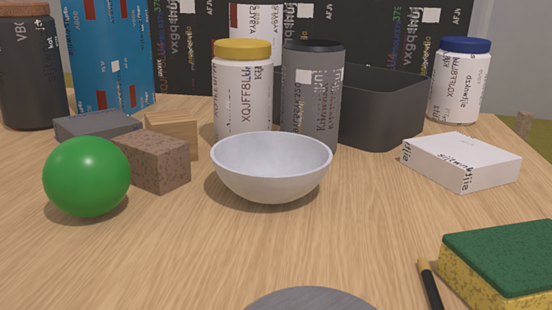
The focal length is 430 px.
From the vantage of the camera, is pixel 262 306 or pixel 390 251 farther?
pixel 390 251

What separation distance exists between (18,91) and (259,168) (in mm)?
311

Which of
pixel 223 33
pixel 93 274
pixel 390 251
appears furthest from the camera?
pixel 223 33

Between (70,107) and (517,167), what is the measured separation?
1.912ft

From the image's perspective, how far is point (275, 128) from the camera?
0.566 m

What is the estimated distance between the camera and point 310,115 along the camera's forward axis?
0.447 metres

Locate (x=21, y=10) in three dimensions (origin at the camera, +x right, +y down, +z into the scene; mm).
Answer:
(-285, -163, 480)

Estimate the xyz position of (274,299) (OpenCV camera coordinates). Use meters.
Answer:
(-0.001, 0.073, 0.215)

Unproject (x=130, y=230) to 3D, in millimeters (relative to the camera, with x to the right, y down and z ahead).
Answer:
(-112, 59, 332)

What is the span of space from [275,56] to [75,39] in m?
0.261

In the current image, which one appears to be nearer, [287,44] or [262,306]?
[262,306]

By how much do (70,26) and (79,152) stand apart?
0.295 meters

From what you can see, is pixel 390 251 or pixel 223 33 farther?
pixel 223 33

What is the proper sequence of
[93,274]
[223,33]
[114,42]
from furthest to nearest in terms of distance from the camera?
[223,33]
[114,42]
[93,274]

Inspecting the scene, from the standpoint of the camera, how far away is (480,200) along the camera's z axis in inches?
15.50

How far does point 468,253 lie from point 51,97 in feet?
1.616

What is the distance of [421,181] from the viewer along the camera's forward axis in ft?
1.400

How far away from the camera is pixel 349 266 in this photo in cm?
29.8

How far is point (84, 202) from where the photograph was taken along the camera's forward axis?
31.9cm

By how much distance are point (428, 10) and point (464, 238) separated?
0.680 m

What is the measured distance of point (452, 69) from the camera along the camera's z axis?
1.861 ft

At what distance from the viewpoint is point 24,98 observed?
0.510 m

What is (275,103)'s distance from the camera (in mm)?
569
